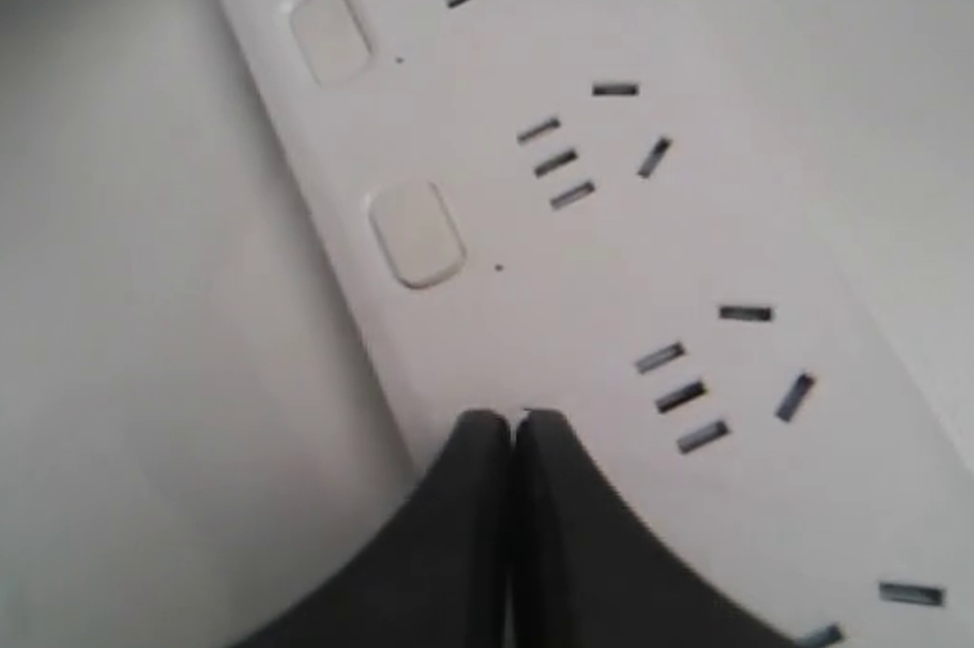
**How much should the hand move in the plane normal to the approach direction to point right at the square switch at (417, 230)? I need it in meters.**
0.015 m to the left / 0.026 m up

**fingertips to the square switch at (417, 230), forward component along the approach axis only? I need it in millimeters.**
roughly 45 mm

